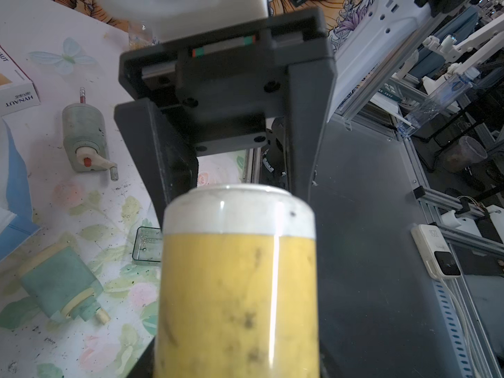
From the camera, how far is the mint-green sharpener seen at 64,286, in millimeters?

Around 256 millimeters.

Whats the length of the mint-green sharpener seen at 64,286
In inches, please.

Around 3.5 inches.

